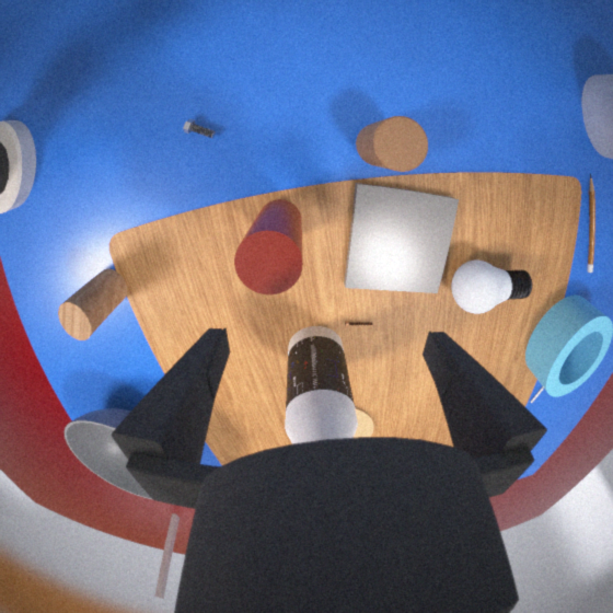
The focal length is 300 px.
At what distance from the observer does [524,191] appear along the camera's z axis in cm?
19.6

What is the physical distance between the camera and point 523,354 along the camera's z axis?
0.285 metres

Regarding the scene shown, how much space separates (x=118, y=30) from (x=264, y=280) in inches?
9.28

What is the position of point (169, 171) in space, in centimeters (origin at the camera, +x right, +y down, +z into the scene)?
(-10.1, -10.0, 18.9)

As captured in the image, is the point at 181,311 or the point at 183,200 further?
the point at 181,311

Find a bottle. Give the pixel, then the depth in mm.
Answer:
(319,388), 191 mm

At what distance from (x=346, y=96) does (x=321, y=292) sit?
0.496 ft

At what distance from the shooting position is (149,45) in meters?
0.137

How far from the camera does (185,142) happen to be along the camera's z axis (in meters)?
0.180

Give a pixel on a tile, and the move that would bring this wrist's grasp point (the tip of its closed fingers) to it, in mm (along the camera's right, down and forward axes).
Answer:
(398, 239), offset (59, -66, 82)

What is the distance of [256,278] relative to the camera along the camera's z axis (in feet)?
0.451

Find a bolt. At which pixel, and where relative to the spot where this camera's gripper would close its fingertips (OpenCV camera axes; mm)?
[358,323], offset (35, -1, 124)

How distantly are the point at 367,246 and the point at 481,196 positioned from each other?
0.348 feet

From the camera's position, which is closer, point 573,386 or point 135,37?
point 135,37

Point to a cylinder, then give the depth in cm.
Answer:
(272, 250), 13.1 cm

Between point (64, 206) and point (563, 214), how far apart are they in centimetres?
46.1

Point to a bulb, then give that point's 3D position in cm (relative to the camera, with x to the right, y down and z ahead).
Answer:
(488,286), at (13.6, -1.5, 19.5)

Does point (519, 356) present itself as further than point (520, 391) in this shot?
No

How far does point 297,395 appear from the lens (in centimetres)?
19.3

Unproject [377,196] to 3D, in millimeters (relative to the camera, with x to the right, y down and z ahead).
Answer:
(49, -77, 195)

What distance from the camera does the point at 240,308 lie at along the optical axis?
0.807 feet

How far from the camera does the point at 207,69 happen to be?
154 mm
